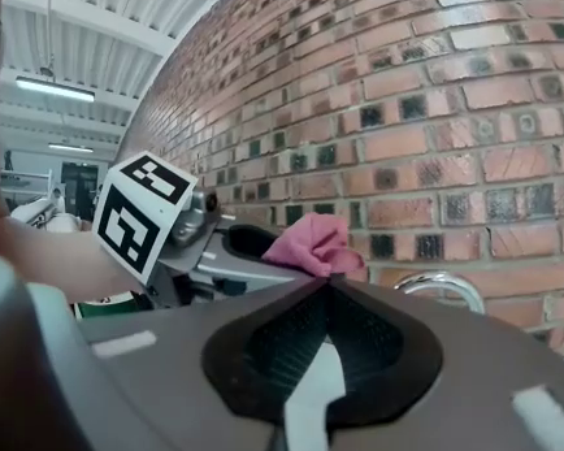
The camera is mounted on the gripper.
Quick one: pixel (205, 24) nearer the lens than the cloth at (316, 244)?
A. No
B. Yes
A
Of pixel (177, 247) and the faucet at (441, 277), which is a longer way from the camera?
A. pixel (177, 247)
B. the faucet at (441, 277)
B
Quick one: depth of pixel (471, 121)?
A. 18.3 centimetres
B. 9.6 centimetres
A
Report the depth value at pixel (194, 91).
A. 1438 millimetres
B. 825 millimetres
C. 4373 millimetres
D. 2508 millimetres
B
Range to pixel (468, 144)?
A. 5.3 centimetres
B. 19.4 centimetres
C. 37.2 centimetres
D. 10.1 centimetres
B
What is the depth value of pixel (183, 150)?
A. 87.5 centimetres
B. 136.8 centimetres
A
